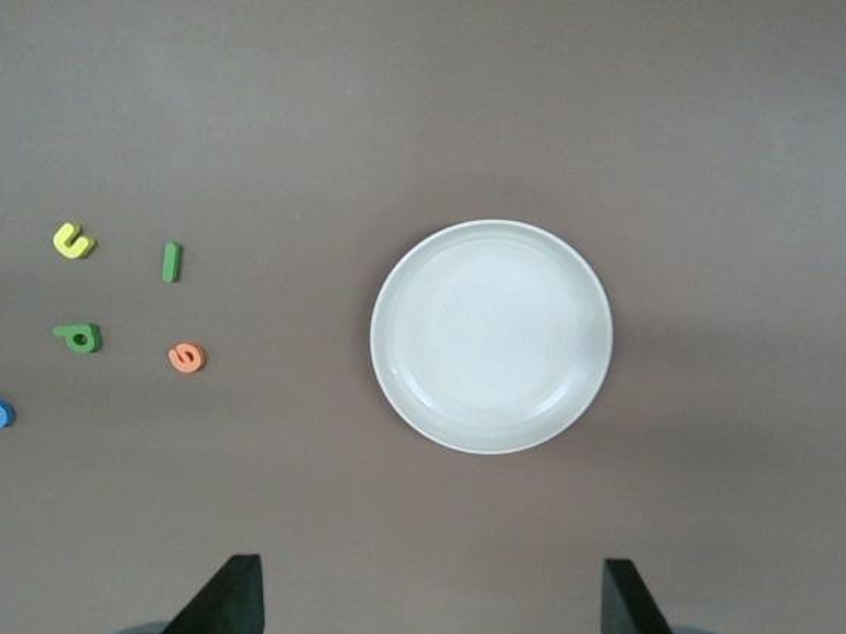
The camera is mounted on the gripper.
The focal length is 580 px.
Vertically, in the tool's frame, how far is it from the tool tip's line to the beige plate located at (491,337)? Reply in plain English.
Answer: Nudge it 4.1 centimetres up.
How far forward must the end effector still travel before its fingertips draw level with the beige plate located at (491,337)? Reply in plain English.
Answer: Around 33.8 centimetres forward.
The beige plate located at (491,337), left or right of the fingertips, and how much? Reply in plain English.
Answer: Best guess: 2.7 centimetres to the right.
